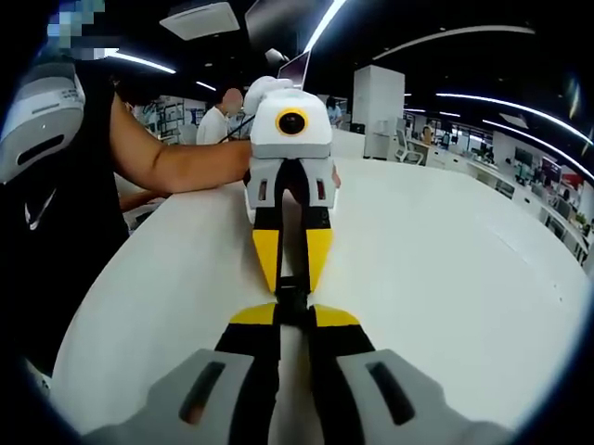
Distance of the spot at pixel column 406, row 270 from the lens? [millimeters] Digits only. 161
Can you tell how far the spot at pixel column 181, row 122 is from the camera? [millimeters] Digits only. 4638
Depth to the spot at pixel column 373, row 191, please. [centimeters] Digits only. 34.4
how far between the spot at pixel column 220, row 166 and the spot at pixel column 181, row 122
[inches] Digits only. 244.0
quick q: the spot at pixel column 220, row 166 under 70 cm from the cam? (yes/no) yes
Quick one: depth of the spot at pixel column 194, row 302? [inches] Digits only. 5.0
